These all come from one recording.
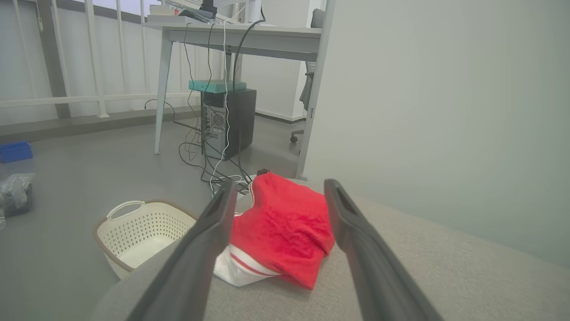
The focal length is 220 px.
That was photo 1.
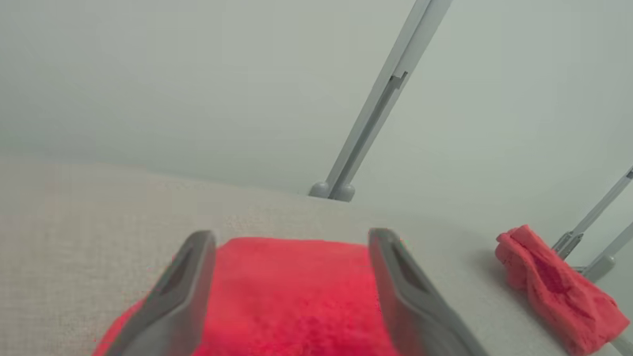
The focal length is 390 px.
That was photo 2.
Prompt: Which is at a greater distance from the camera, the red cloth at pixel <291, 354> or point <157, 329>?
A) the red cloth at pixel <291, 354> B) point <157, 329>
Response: A

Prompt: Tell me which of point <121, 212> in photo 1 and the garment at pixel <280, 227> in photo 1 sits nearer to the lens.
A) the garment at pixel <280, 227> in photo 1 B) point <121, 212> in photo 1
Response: A

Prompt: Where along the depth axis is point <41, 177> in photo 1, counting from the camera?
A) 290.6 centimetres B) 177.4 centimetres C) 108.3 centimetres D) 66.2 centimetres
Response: C

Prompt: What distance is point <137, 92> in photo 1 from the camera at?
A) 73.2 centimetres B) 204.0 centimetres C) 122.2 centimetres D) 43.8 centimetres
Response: B

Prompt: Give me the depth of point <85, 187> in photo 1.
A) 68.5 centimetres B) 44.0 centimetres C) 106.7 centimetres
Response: C

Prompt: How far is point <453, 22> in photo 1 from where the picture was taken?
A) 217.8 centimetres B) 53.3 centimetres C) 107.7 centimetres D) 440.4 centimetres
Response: B

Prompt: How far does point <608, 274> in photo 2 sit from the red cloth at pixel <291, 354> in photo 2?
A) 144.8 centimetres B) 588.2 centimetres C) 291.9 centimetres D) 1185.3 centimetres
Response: A

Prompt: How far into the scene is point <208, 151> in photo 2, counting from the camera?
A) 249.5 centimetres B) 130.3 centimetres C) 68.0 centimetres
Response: C

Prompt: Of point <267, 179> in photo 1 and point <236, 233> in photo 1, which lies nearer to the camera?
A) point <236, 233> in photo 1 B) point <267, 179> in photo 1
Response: A

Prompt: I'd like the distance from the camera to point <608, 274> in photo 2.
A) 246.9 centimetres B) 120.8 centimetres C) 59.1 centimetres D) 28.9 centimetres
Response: B

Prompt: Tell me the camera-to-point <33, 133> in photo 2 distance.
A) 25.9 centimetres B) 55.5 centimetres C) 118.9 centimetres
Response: B

